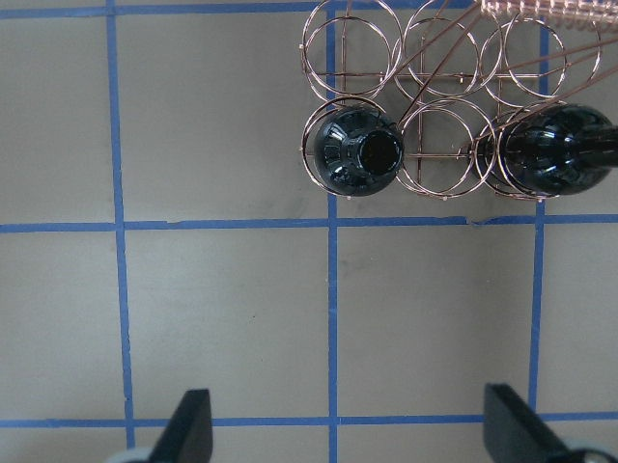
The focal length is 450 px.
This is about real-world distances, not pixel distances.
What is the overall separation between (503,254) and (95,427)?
0.523 metres

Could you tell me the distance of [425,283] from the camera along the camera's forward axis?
1.683 ft

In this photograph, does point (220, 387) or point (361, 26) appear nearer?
point (361, 26)

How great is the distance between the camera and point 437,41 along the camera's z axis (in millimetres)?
487

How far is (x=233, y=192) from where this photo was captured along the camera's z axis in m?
0.503

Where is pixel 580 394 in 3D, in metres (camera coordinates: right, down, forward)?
(0.315, 0.198, 0.526)

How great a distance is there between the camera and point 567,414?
1.735 feet

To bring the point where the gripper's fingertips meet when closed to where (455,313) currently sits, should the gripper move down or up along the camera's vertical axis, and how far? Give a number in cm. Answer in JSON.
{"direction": "down", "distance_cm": 3.8}

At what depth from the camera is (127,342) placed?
0.522 metres

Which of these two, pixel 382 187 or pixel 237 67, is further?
pixel 237 67

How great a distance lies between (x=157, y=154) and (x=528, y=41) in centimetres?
42.7

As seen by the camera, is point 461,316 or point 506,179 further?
point 461,316

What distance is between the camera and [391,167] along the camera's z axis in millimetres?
252

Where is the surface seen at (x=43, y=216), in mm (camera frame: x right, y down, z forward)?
(-309, -14, 507)

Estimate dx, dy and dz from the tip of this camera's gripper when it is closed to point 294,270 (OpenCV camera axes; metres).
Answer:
(-0.034, -0.012, 0.352)

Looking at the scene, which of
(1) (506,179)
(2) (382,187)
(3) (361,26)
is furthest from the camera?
(3) (361,26)

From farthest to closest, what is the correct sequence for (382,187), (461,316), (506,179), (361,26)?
(461,316) → (361,26) → (506,179) → (382,187)

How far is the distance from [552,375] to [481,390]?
8.6cm

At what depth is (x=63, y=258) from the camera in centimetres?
51.2

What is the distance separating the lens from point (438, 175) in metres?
0.500

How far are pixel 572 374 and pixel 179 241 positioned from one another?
0.485 metres

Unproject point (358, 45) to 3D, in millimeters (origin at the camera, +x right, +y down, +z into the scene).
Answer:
(48, -200, 486)

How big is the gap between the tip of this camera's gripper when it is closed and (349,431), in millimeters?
415

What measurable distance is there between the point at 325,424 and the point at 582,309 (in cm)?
32.9

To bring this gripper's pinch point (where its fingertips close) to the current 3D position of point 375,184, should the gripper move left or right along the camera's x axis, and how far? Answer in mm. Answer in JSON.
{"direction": "right", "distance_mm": 35}

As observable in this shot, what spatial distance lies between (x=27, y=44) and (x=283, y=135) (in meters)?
0.298

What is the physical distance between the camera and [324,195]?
0.503 metres
